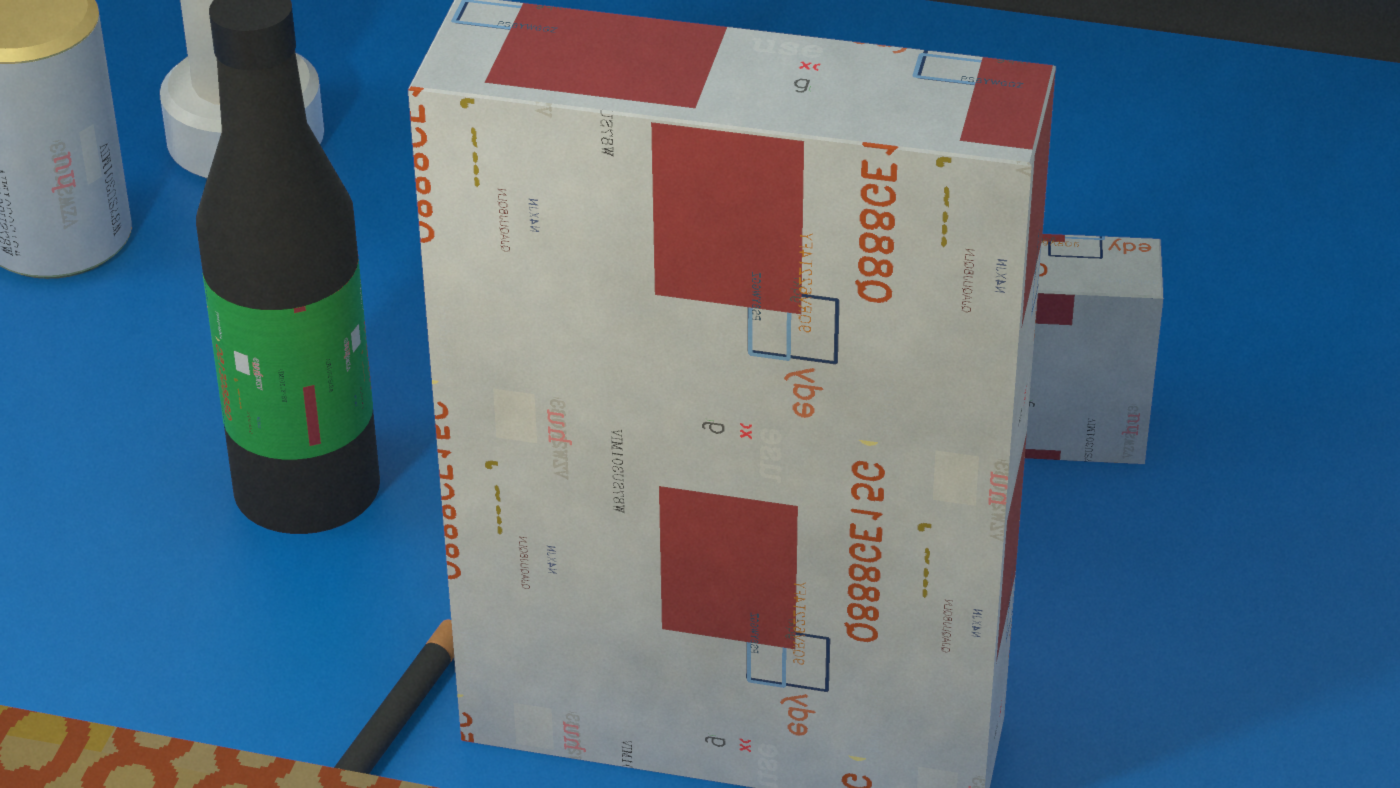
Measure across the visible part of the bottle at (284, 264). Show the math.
Real span ≈ 5.9 cm
Endpoints: (203, 273), (357, 257)
Span in pixels = √((357 - 203)² + (273 - 257)²) = 155 px
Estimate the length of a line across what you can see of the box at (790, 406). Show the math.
Real span ≈ 20.0 cm
Endpoints: (432, 378), (1026, 425)
Span in pixels = √((1026 - 432)² + (425 - 378)²) = 596 px
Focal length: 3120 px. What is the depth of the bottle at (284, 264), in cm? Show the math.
Distance from the camera = focal length · real span / span in pixels = 3120 · 5.9 / 155 = 118.8 cm
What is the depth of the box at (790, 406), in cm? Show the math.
Distance from the camera = focal length · real span / span in pixels = 3120 · 20.0 / 596 = 104.7 cm
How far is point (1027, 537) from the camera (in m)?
1.25
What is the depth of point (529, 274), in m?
1.01
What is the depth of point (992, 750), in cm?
113.2
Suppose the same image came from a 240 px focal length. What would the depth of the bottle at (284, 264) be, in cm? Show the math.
Distance from the camera = focal length · real span / span in pixels = 240 · 5.9 / 155 = 9.1 cm
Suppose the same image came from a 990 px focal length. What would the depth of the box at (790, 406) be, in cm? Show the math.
Distance from the camera = focal length · real span / span in pixels = 990 · 20.0 / 596 = 33.2 cm
